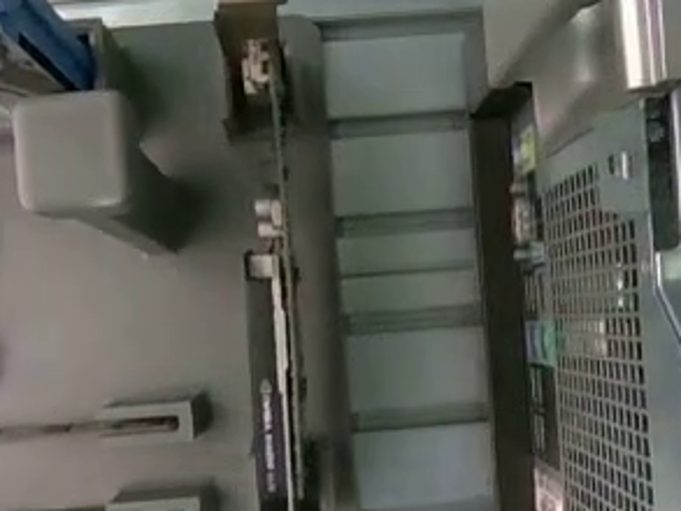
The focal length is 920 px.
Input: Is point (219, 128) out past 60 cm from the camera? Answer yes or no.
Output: no
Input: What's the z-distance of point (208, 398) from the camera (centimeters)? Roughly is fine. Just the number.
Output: 36
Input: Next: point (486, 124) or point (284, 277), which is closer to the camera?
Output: point (284, 277)
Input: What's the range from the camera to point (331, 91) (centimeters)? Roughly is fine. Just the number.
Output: 38
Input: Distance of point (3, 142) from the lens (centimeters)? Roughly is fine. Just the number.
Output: 36
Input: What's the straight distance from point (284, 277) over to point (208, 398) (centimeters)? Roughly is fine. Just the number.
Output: 9
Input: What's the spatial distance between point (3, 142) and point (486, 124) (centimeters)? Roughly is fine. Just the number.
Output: 19
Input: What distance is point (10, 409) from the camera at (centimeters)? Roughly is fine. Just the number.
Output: 35
